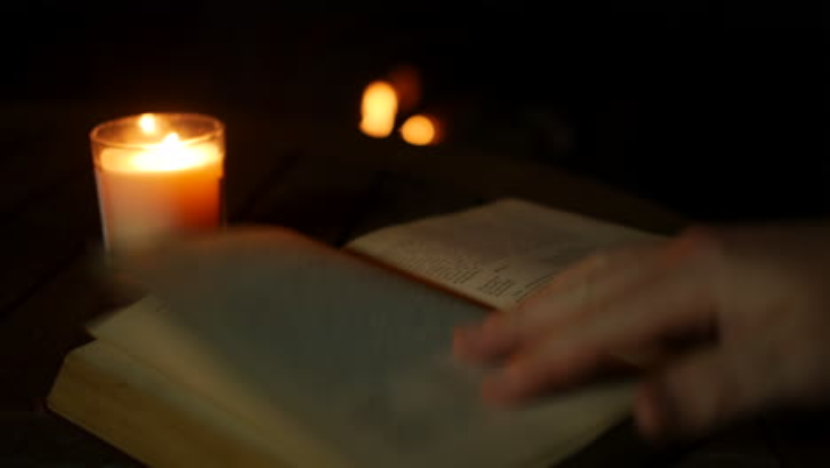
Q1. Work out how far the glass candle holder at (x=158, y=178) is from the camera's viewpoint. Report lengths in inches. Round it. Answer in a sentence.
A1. The glass candle holder at (x=158, y=178) sits 27 in from the camera.

